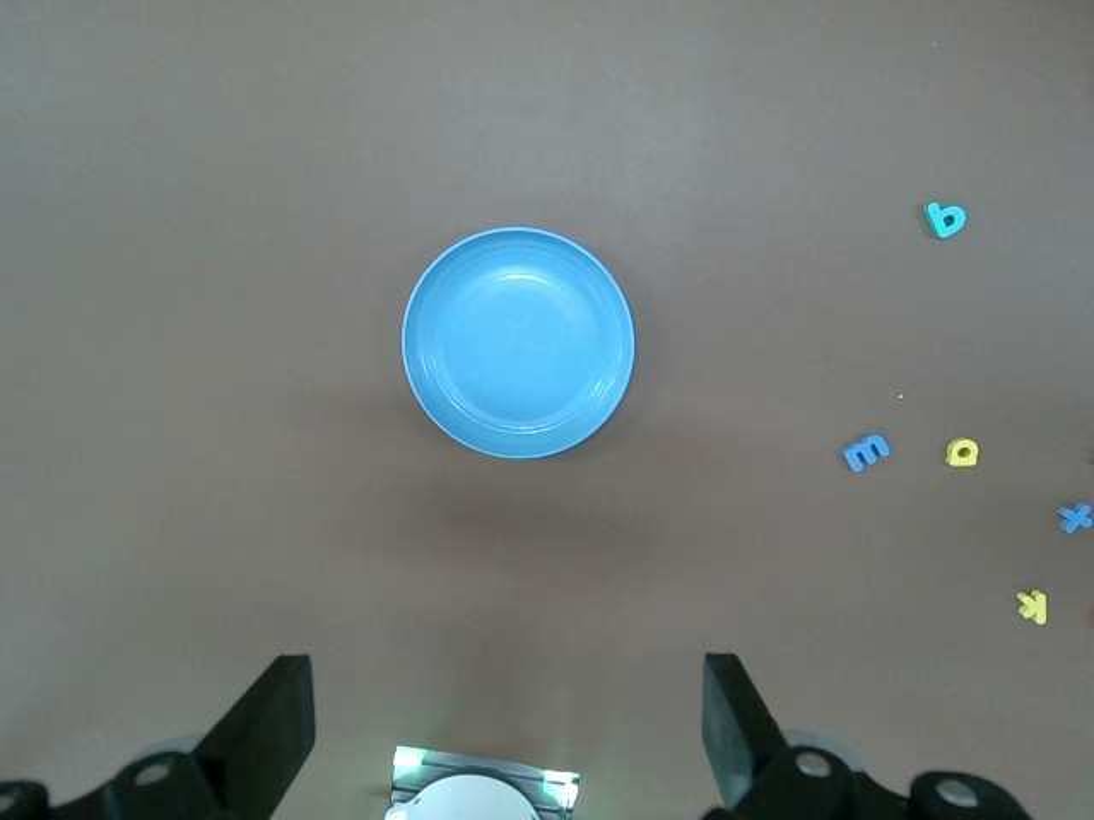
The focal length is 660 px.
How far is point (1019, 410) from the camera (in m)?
0.592
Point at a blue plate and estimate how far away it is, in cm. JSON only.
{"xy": [518, 340], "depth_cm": 57.9}
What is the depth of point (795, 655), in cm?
65.2
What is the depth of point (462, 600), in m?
0.645
